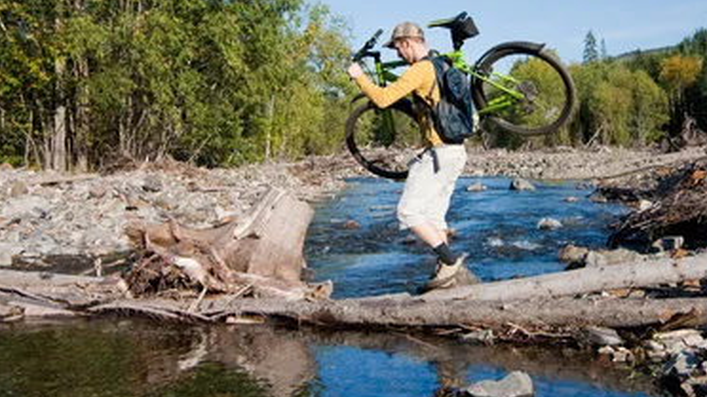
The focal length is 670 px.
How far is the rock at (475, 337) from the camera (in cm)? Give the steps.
Edges: (459, 336), (495, 336)
Real size: about 35.6 cm
Size in pixels = 495 - 459 = 36 px
Distance from the camera = focal length * real size / size in pixels = 670 * 35.6 / 36 = 662.6 cm
